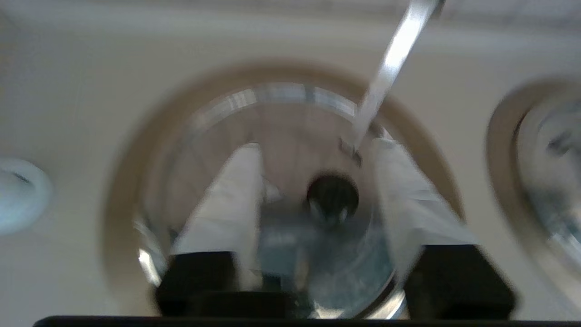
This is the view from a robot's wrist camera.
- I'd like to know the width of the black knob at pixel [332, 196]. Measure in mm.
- 44 mm
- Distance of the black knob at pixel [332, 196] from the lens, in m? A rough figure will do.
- 0.24 m
